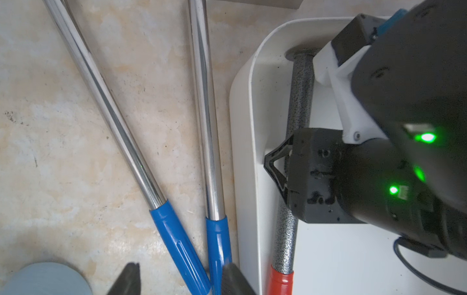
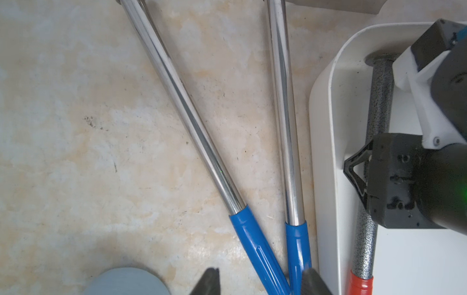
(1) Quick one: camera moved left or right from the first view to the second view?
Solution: left
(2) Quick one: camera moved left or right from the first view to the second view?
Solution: left
